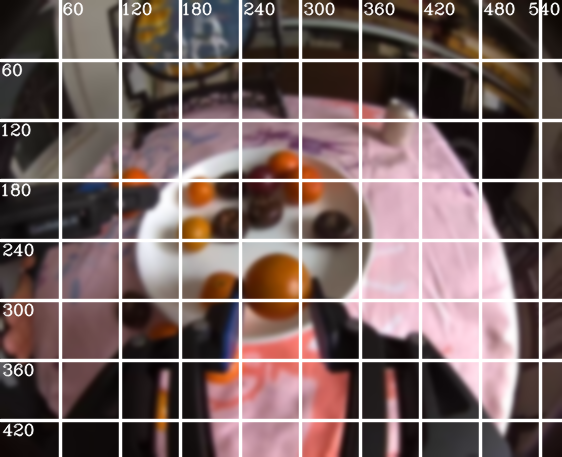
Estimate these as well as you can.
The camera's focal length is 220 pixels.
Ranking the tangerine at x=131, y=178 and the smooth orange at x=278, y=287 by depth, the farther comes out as the tangerine.
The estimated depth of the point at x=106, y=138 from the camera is 94.2 centimetres.
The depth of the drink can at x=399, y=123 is 32.6 centimetres.
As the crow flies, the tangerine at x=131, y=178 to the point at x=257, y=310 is 12.9 centimetres.
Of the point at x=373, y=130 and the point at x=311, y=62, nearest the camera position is the point at x=373, y=130.
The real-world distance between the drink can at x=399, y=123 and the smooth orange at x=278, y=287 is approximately 39.4 centimetres.
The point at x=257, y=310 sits 10.2 centimetres from the camera.
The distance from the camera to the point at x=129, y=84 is 35.4 centimetres.
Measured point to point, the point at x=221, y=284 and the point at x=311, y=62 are 114.1 centimetres apart.
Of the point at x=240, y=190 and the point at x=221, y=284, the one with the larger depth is the point at x=240, y=190.
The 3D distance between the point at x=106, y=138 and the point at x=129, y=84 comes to 93.5 centimetres.
